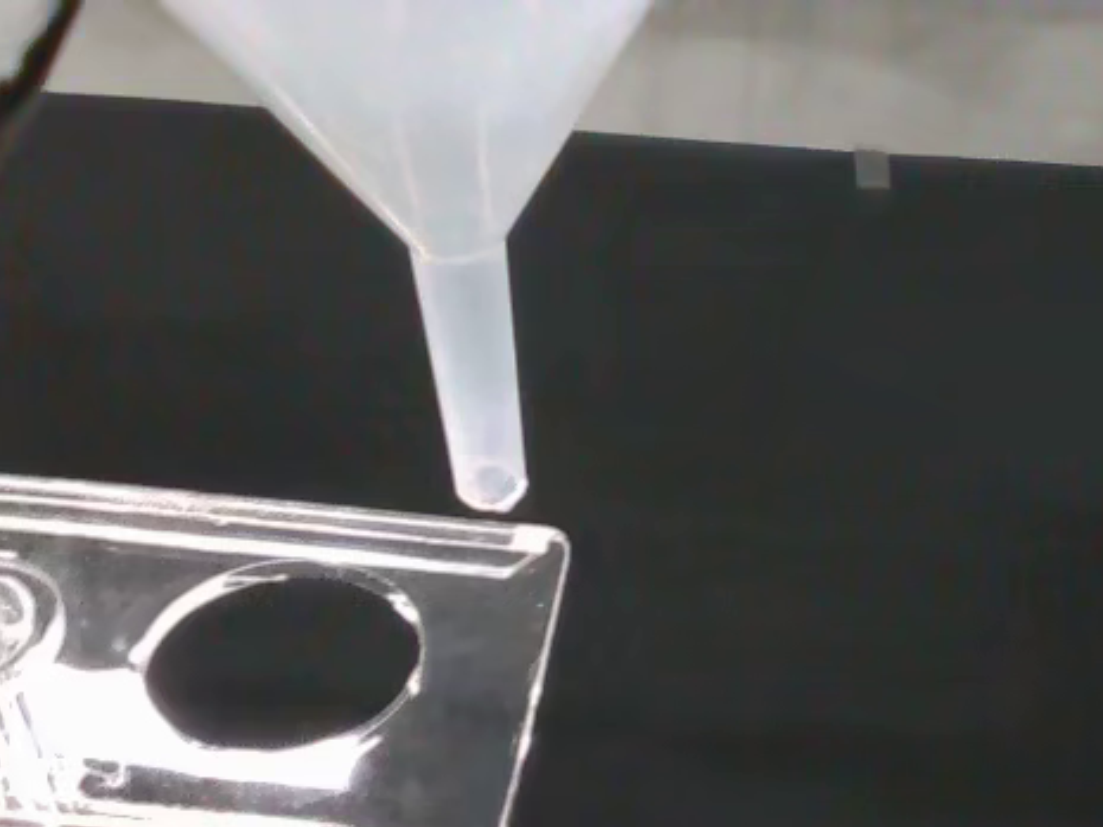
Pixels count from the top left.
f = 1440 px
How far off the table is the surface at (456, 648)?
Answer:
Its height is 18.7 centimetres.
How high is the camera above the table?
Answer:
The camera is at 35.9 centimetres.
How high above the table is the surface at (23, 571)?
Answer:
It's 18.8 centimetres up.
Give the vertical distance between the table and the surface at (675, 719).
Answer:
It's 0.0 centimetres up.
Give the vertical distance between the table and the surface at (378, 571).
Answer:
It's 18.6 centimetres up.
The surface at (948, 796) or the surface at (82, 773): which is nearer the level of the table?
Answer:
It's the surface at (948, 796).
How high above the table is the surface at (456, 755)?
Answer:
Its height is 18.6 centimetres.
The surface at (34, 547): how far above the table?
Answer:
It's 18.8 centimetres up.
